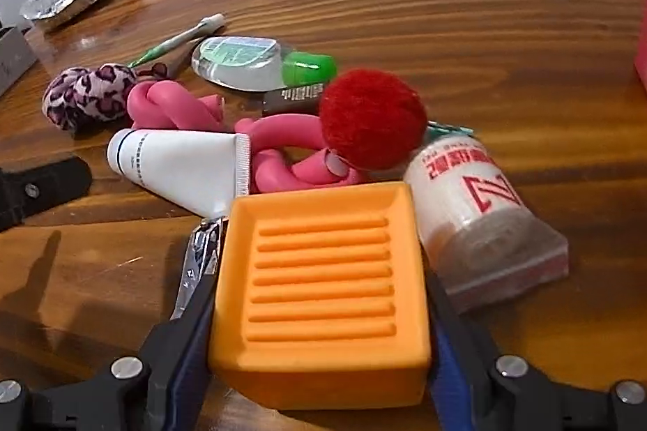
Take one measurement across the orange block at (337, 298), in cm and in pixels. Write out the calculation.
Physical span ≈ 5.2 cm
Edge pixels: (214, 308), (424, 292)
Span in the image = sqrt((424 - 214)^2 + (308 - 292)^2) = 211 px
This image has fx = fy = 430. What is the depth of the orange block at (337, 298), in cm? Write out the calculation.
Distance from the camera = focal length * physical span / span in the image = 430 * 5.2 / 211 = 10.6 cm
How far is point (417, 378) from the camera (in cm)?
9.1
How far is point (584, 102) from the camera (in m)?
0.190
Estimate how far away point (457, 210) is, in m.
0.127
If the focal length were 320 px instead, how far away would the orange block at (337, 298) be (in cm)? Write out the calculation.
Distance from the camera = focal length * physical span / span in the image = 320 * 5.2 / 211 = 7.9 cm
